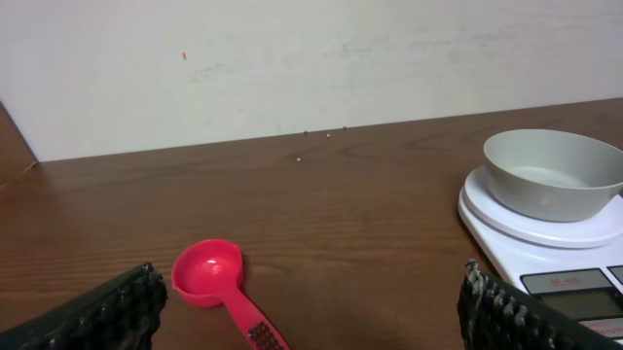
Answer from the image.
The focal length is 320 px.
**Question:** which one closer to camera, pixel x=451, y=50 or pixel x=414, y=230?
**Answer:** pixel x=414, y=230

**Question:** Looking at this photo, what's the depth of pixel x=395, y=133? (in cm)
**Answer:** 57.6

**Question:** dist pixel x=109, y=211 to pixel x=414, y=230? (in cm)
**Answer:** 41.6

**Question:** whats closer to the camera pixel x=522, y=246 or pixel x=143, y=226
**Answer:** pixel x=522, y=246

